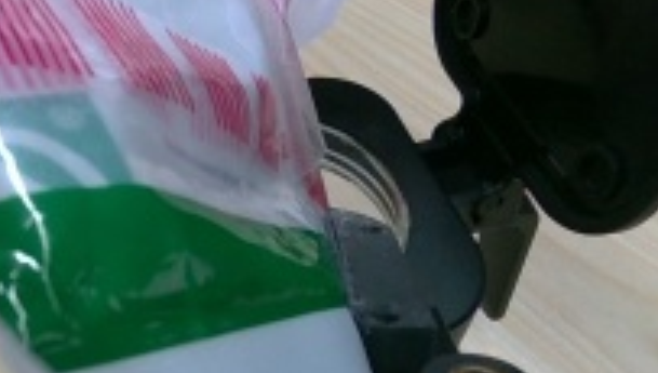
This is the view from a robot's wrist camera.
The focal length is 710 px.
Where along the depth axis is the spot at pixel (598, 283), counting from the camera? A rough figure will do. 24 cm
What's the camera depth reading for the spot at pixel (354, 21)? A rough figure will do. 33 cm
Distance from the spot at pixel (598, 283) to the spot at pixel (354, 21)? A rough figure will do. 16 cm
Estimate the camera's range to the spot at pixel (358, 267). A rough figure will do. 9 cm
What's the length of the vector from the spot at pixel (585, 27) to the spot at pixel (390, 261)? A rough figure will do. 6 cm
